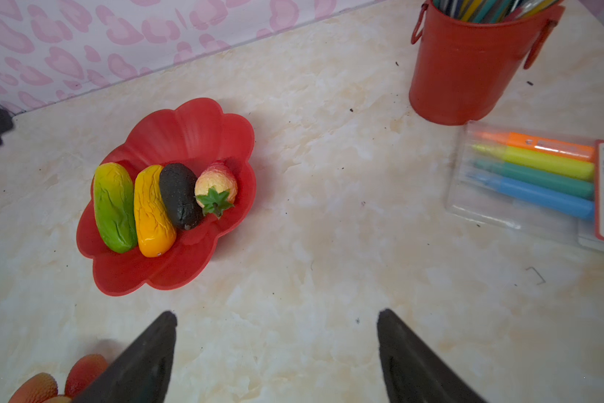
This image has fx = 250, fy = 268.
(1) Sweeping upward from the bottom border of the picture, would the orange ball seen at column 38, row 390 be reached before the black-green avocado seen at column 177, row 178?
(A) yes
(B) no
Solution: (A) yes
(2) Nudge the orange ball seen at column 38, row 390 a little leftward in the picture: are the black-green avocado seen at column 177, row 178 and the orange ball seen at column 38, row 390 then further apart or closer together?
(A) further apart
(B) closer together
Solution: (A) further apart
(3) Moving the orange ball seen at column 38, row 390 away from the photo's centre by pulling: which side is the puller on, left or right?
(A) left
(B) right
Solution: (A) left
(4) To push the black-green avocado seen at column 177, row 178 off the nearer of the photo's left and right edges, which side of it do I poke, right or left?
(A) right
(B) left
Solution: (A) right
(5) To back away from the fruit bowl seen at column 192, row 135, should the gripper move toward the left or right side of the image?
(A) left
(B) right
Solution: (B) right
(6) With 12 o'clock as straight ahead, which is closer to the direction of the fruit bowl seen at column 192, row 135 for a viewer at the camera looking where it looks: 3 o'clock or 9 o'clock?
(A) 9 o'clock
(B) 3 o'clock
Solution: (A) 9 o'clock
